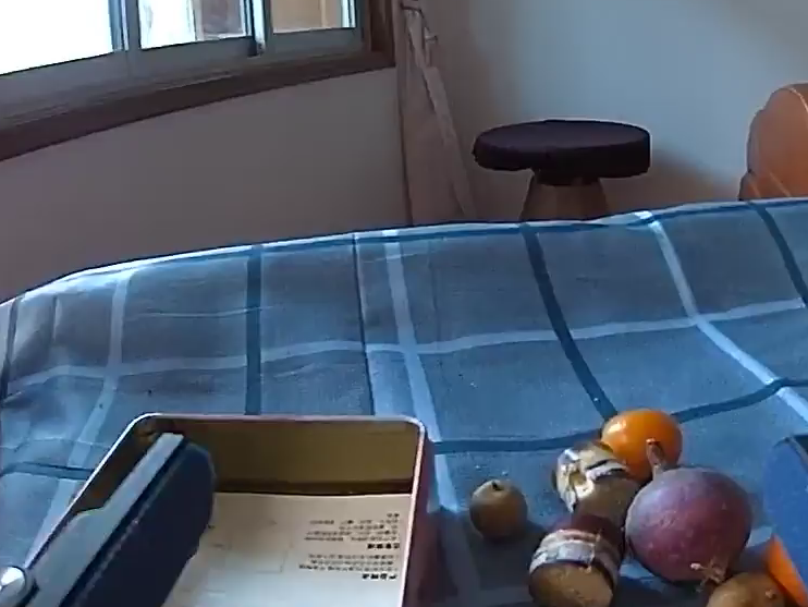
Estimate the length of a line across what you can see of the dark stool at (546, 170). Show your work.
Actual size ~ 53.5 cm
Edges: (485, 170), (648, 170)
Size in pixels = 648 - 485 = 163 px
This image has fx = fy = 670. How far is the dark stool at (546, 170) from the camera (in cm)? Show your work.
Distance from the camera = focal length * actual size / size in pixels = 670 * 53.5 / 163 = 219.9 cm
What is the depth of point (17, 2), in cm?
103.4
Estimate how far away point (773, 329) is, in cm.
44.0
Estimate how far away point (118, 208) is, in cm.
126.0
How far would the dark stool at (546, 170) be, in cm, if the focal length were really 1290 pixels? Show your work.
Distance from the camera = focal length * actual size / size in pixels = 1290 * 53.5 / 163 = 423.4 cm
